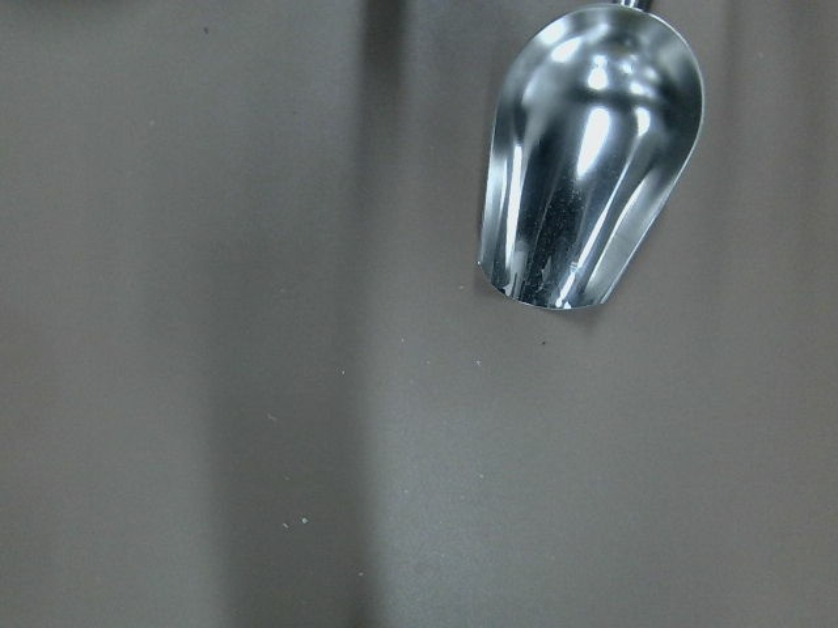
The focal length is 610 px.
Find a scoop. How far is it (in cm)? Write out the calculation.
Position in the image: (600, 105)
Endpoints: (492, 139), (682, 167)
Span in the image = √((682 − 492)² + (167 − 139)²) = 192 px
True span ≈ 9.4 cm
Distance from the camera = focal length × true span / span in the image = 610 × 9.4 / 192 = 29.9 cm
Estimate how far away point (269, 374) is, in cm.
33.8
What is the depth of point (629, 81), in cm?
29.8
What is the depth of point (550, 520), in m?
0.340
